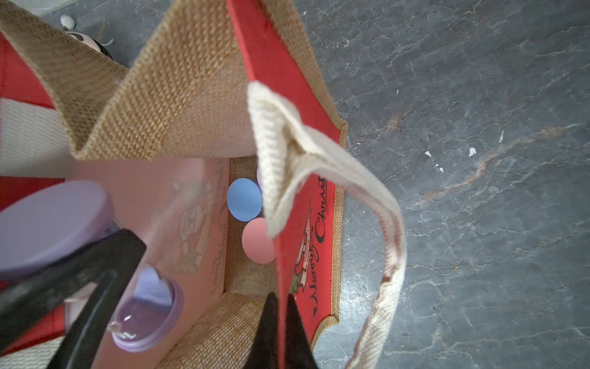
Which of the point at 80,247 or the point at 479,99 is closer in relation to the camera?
the point at 80,247

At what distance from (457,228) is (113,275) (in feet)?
1.108

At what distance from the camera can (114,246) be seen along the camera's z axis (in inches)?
3.71

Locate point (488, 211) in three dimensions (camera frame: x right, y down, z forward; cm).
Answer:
(24.8, 3.1, 25.1)

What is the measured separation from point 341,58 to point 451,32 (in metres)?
0.137

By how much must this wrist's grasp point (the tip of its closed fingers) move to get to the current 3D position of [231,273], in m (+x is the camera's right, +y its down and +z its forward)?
(-0.072, 0.060, 0.183)

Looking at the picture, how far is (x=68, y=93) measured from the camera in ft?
0.265

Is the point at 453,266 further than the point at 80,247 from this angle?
Yes

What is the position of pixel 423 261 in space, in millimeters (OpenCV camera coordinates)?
(180, 92, 267)

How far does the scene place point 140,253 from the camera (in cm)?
10.2

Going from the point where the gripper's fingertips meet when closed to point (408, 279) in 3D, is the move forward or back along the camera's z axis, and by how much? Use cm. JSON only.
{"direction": "forward", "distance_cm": 17.6}

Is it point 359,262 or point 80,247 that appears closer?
point 80,247

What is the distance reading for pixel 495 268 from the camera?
248mm

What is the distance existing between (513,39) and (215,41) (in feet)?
1.210

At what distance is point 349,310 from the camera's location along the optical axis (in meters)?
0.287

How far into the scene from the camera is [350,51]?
0.293 m

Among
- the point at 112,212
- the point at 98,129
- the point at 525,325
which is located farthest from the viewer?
the point at 525,325

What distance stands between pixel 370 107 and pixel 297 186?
268 mm

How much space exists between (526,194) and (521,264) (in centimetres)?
7.8

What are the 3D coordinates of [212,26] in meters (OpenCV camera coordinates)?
(-0.021, -0.043, 0.061)

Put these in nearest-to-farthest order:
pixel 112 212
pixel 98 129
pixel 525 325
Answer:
pixel 98 129, pixel 112 212, pixel 525 325

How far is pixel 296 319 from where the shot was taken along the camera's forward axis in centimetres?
8.2

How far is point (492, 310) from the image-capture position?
0.816ft

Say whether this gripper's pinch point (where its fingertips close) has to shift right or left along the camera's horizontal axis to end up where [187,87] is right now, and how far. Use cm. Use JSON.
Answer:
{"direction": "left", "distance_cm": 3.4}

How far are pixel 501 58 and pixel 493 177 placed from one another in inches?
5.28

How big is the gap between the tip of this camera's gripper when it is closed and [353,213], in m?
0.216

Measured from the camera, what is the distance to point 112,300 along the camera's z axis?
3.83 inches
